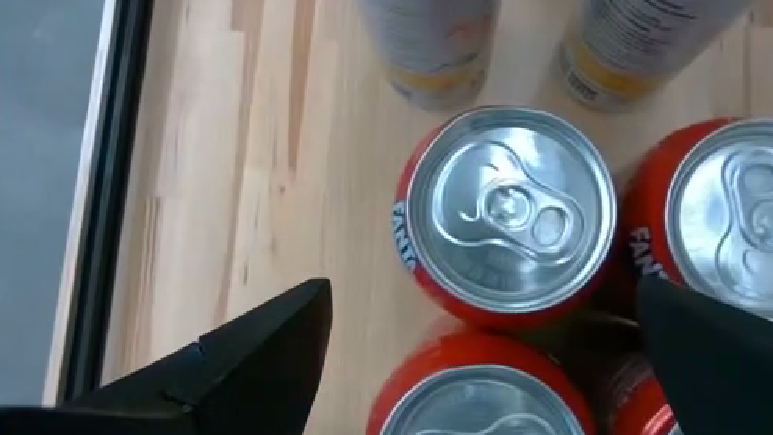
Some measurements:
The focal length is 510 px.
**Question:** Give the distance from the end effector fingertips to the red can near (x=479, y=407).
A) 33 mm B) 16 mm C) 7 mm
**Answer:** A

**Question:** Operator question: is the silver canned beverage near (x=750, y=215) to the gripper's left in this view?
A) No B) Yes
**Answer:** A

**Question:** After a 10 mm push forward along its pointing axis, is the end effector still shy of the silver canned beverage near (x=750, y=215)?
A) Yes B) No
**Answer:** A

